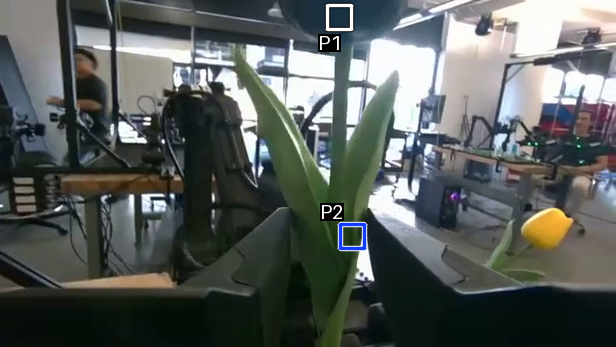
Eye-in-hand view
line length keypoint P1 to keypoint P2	0.07 m.
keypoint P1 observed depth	0.10 m.
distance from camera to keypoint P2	0.11 m.
